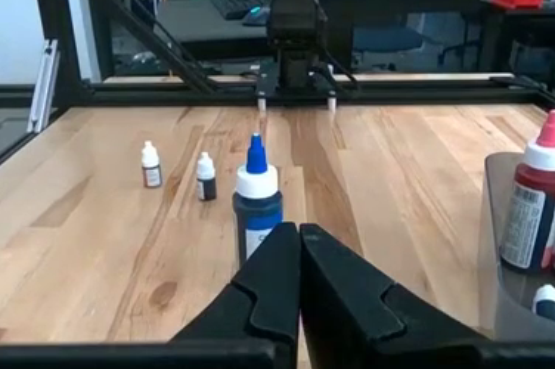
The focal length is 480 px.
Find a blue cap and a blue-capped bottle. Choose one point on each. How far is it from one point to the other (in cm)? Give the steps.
Blue cap: at (256, 166), depth: about 31.3 cm
Blue-capped bottle: at (256, 199), depth: about 31.3 cm
Difference across the image: about 2.2 cm
Depth difference = 31.3 - 31.3 = 0.0 cm
Distance = sqrt(difference across the image^2 + depth difference^2) = sqrt(2.2^2 + 0.0^2) = 2.2 cm
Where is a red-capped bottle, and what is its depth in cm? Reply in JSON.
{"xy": [540, 177], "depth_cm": 32.8}
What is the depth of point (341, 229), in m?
0.426
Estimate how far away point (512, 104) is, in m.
0.733
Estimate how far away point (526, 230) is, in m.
0.341
